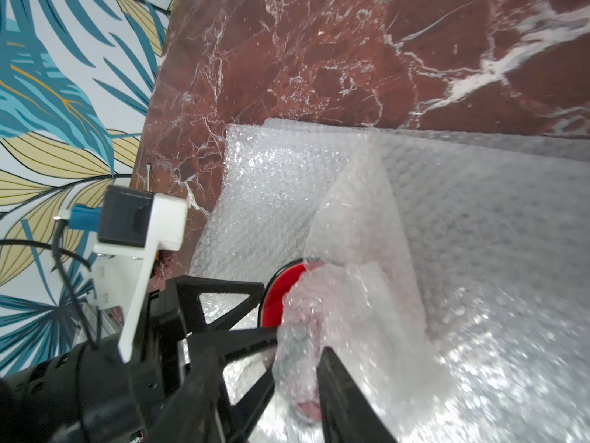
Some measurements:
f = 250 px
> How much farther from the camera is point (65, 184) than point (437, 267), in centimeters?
I'd say 25 cm.
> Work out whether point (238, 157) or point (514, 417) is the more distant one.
Point (238, 157) lies farther out.
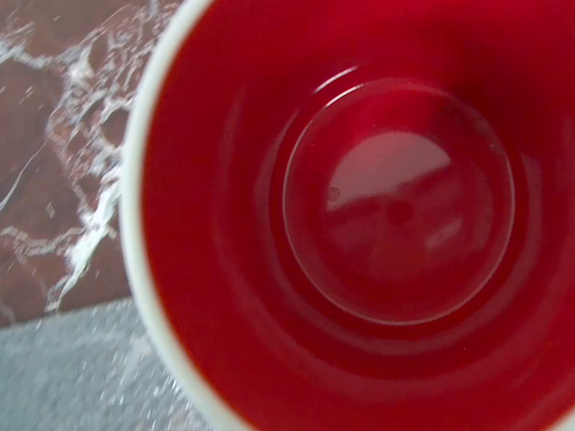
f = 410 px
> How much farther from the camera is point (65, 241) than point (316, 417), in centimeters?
I'd say 21 cm.
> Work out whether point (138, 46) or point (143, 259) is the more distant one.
Point (138, 46) lies farther out.
